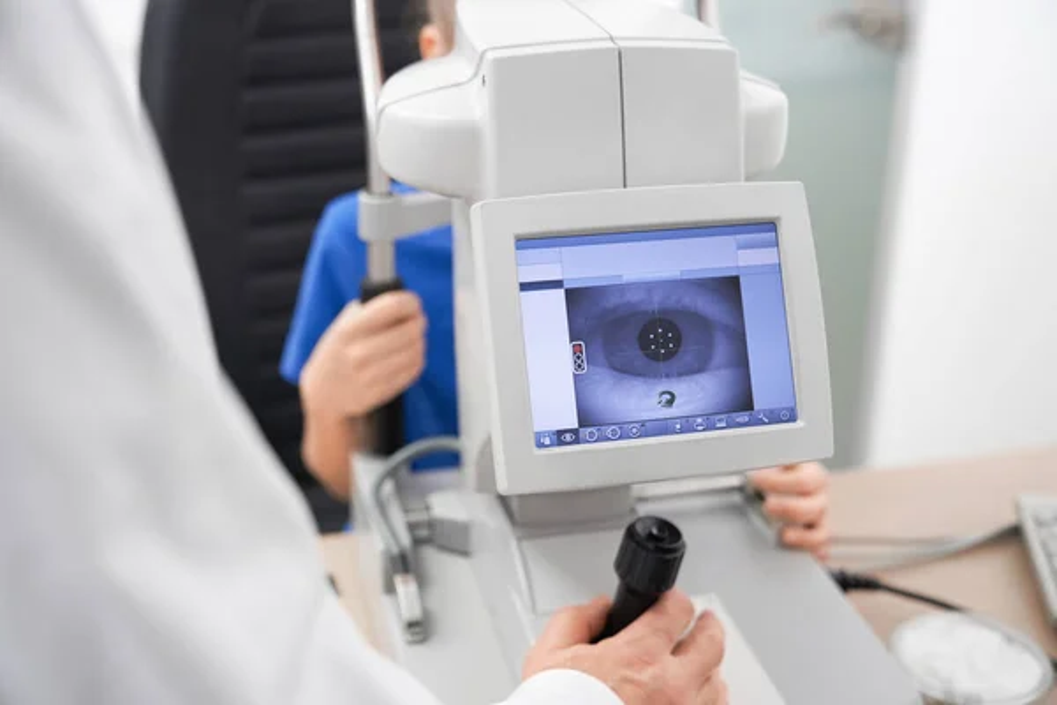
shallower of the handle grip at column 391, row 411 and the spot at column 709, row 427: spot at column 709, row 427
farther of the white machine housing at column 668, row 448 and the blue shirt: blue shirt
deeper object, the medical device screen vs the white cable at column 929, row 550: white cable
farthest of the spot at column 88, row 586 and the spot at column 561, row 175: spot at column 561, row 175
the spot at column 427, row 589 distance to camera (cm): 112.3
